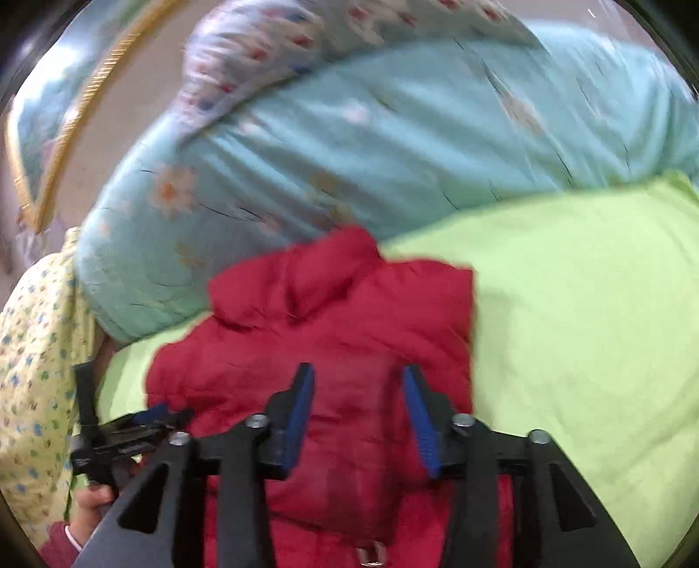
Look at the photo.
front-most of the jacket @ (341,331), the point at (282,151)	jacket @ (341,331)
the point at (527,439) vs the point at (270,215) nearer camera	point at (527,439)
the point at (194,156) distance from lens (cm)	31
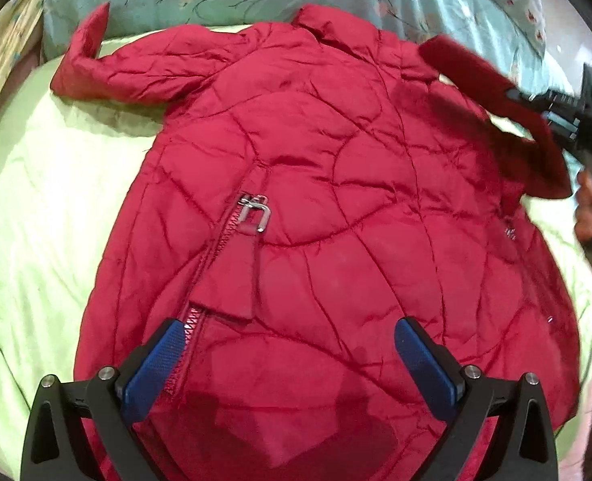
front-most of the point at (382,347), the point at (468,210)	point at (382,347)
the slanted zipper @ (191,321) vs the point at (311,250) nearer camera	slanted zipper @ (191,321)
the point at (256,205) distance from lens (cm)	16
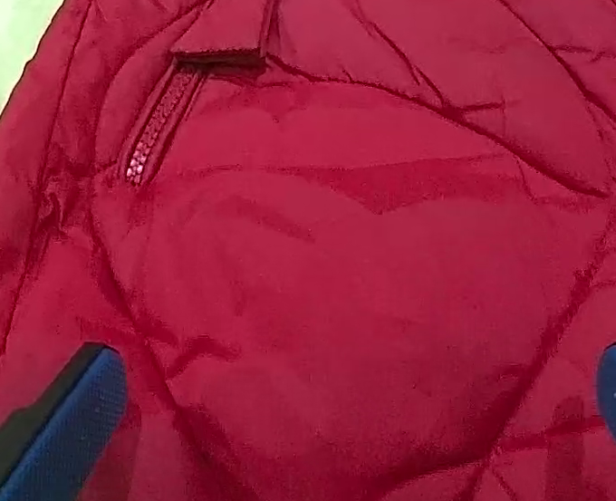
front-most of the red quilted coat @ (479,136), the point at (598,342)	point at (598,342)
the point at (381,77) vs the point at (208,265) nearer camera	point at (208,265)
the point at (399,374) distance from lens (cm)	13
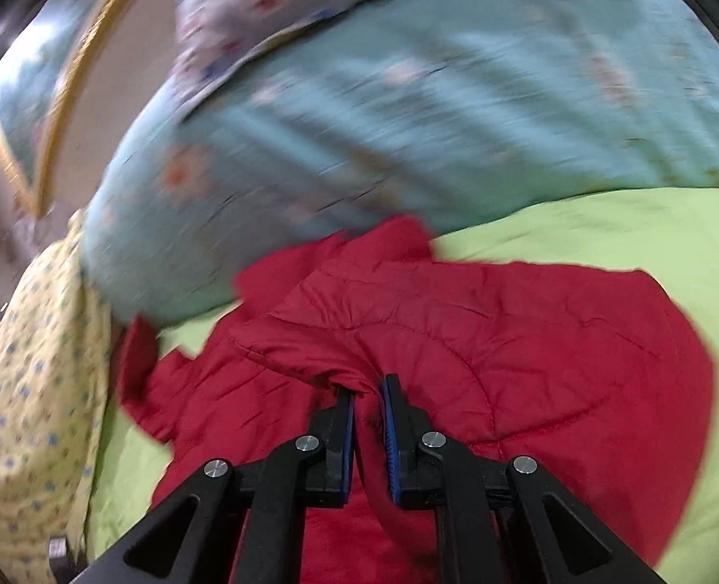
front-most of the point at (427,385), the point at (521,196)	point at (427,385)
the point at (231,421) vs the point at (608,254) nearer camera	point at (608,254)
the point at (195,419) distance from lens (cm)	32
